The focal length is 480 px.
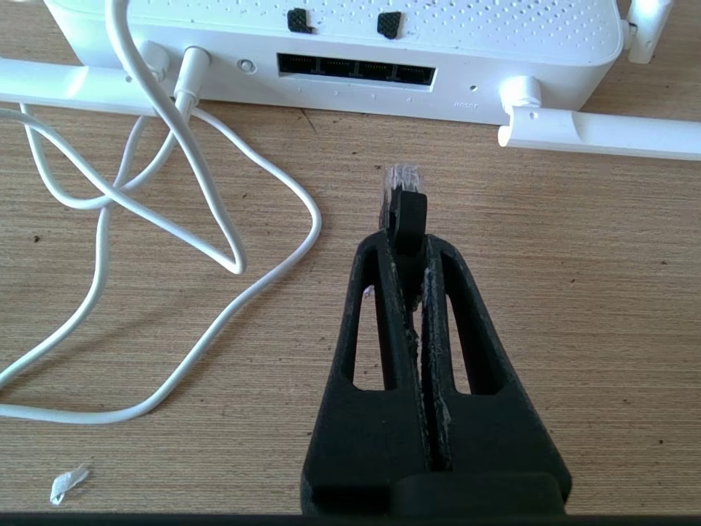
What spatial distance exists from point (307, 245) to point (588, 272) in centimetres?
9.7

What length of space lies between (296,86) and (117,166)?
0.226ft

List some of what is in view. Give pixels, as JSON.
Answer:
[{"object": "white cord", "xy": [212, 218]}, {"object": "ethernet cable", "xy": [403, 207]}]

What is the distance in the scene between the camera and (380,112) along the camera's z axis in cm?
18.3

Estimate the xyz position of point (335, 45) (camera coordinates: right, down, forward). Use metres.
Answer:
(-0.005, -0.071, 0.156)

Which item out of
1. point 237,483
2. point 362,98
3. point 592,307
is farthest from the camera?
point 362,98

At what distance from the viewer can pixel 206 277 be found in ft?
0.507

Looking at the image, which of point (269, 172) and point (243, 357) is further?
point (269, 172)

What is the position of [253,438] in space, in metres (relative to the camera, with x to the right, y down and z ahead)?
(-0.028, 0.051, 0.136)

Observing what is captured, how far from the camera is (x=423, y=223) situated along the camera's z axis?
0.380ft

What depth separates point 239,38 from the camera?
0.155m

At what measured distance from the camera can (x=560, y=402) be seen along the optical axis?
0.471 ft

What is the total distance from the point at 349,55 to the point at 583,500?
0.155 meters

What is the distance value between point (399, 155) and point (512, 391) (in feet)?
0.381

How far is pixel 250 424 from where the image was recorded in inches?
5.42

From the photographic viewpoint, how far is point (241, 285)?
6.08 inches

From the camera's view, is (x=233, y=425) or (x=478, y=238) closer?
(x=233, y=425)

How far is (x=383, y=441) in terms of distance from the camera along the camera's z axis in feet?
0.241
